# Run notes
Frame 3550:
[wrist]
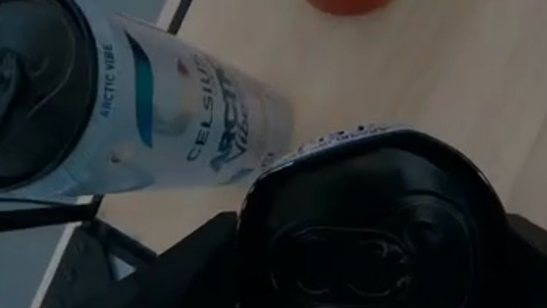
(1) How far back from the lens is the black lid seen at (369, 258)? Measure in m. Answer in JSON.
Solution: {"result_m": 0.097}
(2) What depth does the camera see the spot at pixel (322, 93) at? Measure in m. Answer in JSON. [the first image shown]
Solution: {"result_m": 0.261}
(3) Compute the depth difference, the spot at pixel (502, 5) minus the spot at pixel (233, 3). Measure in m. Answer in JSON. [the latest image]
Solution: {"result_m": -0.045}
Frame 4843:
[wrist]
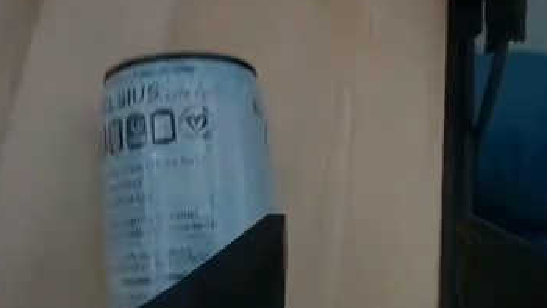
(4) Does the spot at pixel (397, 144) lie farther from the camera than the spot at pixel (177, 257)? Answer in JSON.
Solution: {"result": true}
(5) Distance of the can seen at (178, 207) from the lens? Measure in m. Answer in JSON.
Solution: {"result_m": 0.157}
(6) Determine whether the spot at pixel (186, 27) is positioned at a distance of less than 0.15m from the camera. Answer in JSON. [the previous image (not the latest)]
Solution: {"result": false}
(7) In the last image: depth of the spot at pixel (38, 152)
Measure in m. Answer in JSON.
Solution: {"result_m": 0.198}
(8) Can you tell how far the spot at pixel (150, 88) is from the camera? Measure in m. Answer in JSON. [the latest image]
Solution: {"result_m": 0.164}
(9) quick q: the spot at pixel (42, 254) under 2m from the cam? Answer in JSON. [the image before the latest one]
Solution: {"result": true}
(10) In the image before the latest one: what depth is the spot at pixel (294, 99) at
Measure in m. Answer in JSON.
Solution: {"result_m": 0.266}
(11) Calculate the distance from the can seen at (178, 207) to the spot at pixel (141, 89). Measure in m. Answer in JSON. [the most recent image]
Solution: {"result_m": 0.039}
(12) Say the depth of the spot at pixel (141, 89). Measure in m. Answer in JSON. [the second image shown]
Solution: {"result_m": 0.164}
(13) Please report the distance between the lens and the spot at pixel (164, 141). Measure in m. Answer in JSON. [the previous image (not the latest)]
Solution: {"result_m": 0.151}
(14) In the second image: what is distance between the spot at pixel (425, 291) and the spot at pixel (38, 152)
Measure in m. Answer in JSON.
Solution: {"result_m": 0.183}
